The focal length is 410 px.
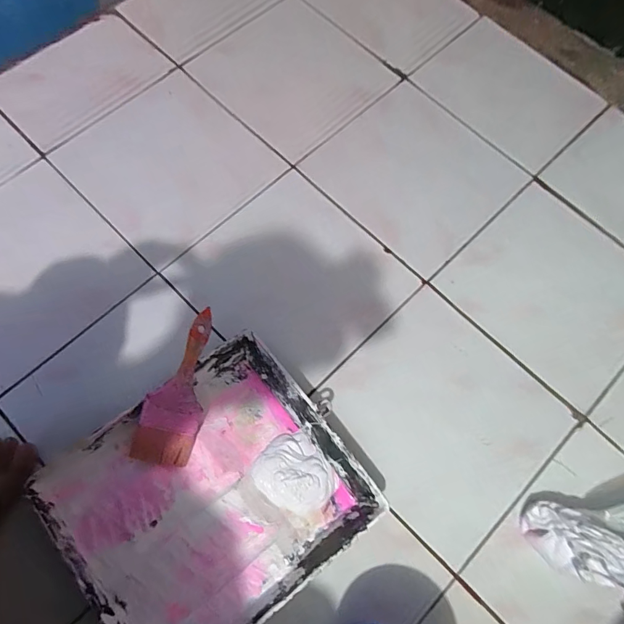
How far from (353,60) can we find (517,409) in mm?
685

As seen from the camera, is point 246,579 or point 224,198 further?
point 224,198

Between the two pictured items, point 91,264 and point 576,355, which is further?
point 576,355

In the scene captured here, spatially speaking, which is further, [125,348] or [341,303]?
[341,303]

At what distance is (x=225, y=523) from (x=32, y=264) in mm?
493

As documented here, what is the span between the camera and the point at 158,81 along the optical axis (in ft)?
2.543

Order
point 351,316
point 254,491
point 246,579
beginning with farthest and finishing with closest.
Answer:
point 351,316 > point 254,491 > point 246,579

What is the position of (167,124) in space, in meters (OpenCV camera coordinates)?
(-0.253, -0.315, 0.724)

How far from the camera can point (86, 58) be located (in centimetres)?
75.9

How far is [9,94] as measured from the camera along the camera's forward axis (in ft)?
2.338

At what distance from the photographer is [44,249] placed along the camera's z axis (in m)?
0.620

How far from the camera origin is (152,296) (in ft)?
2.038

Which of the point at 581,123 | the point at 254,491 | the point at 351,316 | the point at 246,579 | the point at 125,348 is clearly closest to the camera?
the point at 246,579

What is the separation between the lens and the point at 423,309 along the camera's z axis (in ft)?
2.233

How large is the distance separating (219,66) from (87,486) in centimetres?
77.0

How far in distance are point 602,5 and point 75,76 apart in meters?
1.315

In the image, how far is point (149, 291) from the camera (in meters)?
0.624

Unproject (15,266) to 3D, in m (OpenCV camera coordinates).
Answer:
(-0.465, -0.071, 0.600)

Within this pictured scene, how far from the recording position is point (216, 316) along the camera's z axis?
63.0 centimetres

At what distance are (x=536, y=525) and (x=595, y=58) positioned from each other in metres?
0.922

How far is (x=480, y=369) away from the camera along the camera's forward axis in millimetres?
649

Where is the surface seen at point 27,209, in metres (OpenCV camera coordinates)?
(-0.470, -0.166, 0.645)

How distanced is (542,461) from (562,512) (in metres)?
0.082
